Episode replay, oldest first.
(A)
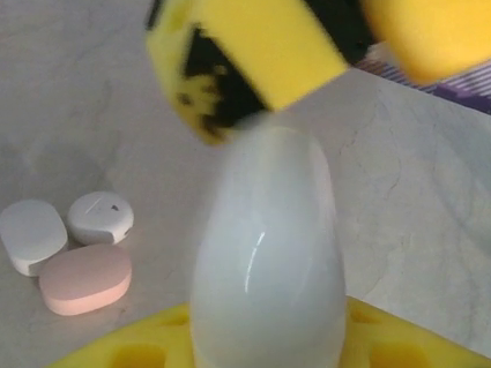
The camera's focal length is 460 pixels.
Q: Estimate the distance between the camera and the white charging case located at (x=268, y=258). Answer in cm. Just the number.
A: 5.8
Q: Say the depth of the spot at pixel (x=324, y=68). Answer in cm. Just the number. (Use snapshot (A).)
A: 12.3
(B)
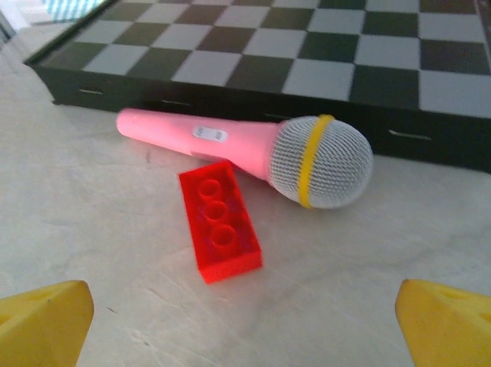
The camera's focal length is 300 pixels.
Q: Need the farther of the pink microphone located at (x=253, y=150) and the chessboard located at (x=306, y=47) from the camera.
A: chessboard
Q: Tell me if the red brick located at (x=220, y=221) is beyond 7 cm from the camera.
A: Yes.
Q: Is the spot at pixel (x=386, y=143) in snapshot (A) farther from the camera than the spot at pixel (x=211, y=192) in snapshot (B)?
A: Yes.
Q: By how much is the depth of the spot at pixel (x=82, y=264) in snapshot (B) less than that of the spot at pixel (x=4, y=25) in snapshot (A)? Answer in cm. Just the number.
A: 40.1
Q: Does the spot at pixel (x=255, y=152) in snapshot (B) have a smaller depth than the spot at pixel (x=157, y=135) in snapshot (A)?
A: Yes.
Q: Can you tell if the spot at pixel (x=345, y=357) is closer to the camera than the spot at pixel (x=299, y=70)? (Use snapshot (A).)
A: Yes.
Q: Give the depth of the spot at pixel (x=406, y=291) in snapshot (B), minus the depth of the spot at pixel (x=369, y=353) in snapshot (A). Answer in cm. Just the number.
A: 2.2
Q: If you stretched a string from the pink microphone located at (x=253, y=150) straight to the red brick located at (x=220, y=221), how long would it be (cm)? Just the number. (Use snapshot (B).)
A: 4.5
